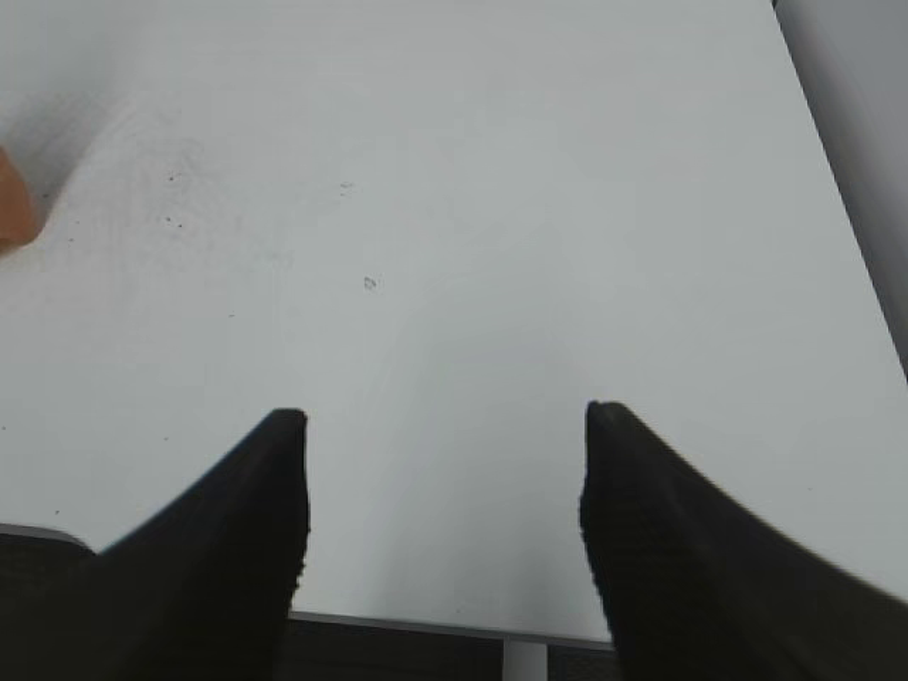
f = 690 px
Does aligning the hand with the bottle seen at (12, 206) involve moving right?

no

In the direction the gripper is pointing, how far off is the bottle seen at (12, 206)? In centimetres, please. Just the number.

28.4

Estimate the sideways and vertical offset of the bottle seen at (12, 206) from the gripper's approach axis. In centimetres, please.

23.6 to the left / 3.2 down

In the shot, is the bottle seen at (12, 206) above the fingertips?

yes

